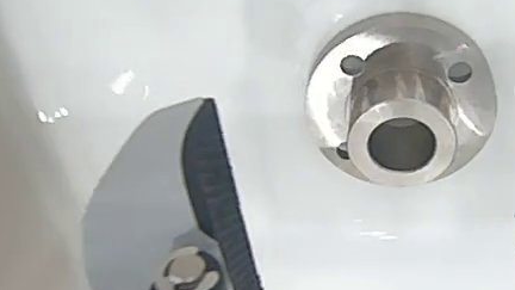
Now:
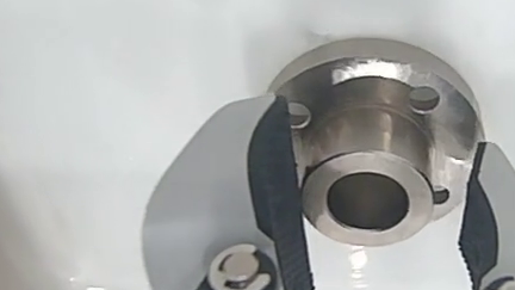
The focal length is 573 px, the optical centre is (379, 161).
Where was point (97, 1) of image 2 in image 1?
out of view
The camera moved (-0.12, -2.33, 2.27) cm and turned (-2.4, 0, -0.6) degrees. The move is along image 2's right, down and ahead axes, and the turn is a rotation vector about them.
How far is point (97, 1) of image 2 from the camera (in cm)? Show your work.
In image 1: out of view, so can't triangulate
Depth ~ 12.1 cm
